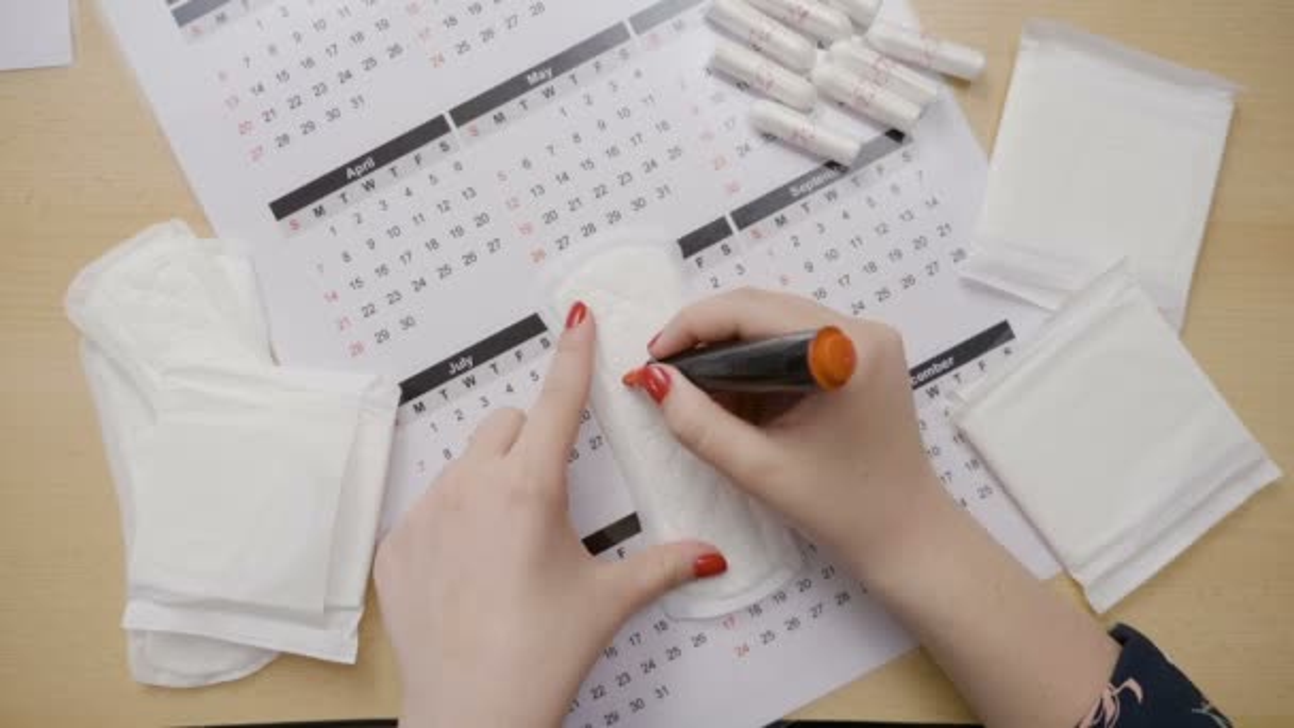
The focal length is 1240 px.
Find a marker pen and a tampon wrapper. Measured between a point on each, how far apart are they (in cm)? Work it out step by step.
Marker pen: at (771, 362), depth ≈ 44.5 cm
Tampon wrapper: at (926, 50), depth ≈ 54.3 cm
Offset in the image plane ≈ 15.7 cm
Depth offset = 54.3 - 44.5 = 9.8 cm
Total distance = sqrt(offset in the image plane^2 + depth offset^2) = sqrt(15.7^2 + 9.8^2) = 18.5 cm
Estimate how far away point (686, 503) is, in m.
0.521
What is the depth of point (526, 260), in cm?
54.2
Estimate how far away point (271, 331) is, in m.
0.541
